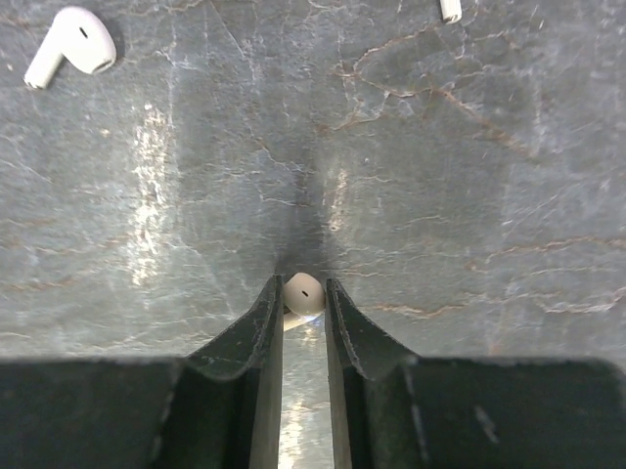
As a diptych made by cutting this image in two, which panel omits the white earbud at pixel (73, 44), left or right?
Right.
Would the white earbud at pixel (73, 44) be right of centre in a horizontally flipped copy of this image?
Yes.
